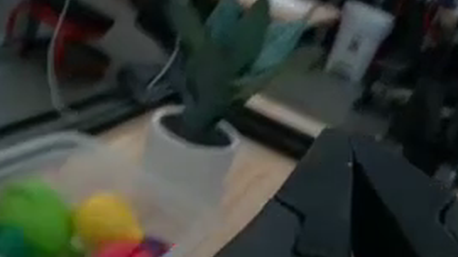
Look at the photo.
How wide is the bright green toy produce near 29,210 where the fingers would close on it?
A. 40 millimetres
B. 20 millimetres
A.
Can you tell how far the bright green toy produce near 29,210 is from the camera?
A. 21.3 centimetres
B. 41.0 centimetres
B.
